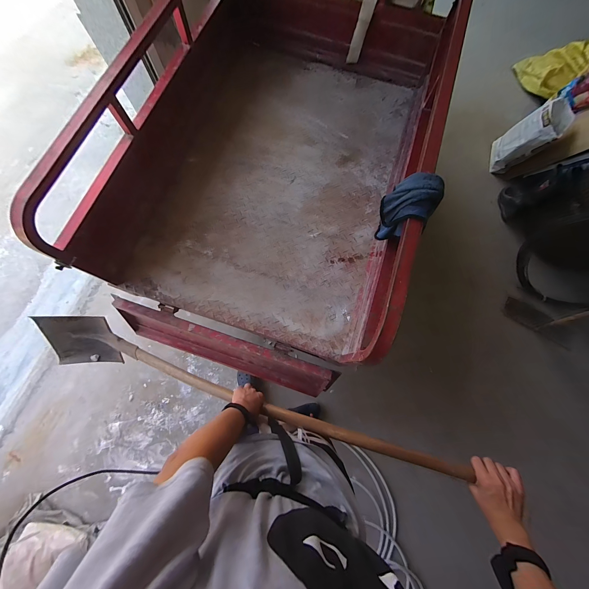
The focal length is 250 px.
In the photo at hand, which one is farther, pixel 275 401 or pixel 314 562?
pixel 275 401

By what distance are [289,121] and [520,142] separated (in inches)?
63.14

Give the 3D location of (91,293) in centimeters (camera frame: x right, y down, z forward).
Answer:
(-129.7, -0.4, 160.8)

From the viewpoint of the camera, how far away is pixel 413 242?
0.610 metres

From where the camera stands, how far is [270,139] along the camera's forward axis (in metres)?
1.247

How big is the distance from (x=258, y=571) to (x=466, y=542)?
1701mm

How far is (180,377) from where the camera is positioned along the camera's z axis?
751 millimetres

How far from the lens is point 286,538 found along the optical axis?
0.267 m

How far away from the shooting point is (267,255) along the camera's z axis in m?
1.074

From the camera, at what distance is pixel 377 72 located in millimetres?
1348

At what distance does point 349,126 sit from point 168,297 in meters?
1.204

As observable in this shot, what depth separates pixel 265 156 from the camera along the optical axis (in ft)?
4.000

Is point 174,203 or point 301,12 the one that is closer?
point 174,203

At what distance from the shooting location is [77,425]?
1.392 metres

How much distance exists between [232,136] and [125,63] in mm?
516

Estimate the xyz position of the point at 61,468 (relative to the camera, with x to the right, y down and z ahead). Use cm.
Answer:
(-123.8, 92.3, 133.7)

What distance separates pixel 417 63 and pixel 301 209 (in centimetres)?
96.8

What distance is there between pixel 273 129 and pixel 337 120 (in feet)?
1.088

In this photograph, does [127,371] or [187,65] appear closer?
[187,65]

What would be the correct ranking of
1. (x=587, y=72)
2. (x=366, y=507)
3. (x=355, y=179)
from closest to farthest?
(x=355, y=179) → (x=366, y=507) → (x=587, y=72)

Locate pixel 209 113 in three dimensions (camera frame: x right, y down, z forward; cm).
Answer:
(-43.5, -92.6, 129.1)

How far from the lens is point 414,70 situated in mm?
1282

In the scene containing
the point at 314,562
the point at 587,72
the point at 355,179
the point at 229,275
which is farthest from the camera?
the point at 587,72
